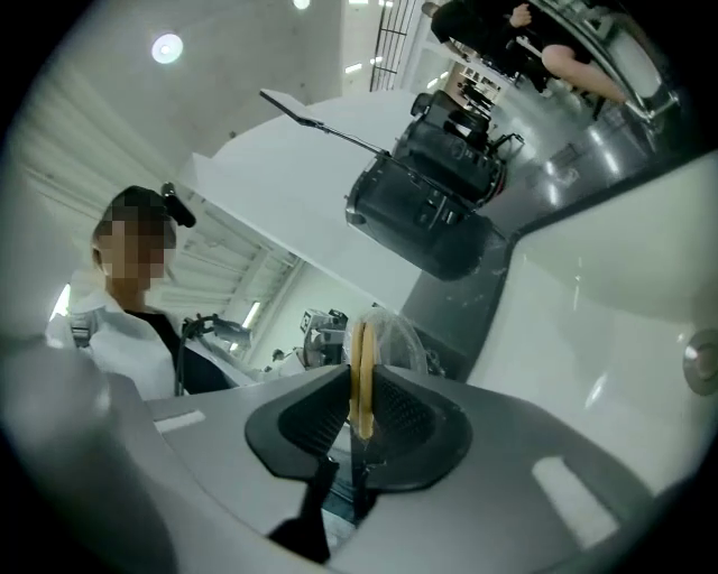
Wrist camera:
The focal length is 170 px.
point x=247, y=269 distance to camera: 280 centimetres
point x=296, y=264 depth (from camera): 410 centimetres
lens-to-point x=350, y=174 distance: 161 centimetres
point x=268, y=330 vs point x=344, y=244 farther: Point x=268, y=330
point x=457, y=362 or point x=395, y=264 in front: Point x=457, y=362
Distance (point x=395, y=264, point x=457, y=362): 68 centimetres
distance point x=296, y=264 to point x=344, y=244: 367 centimetres
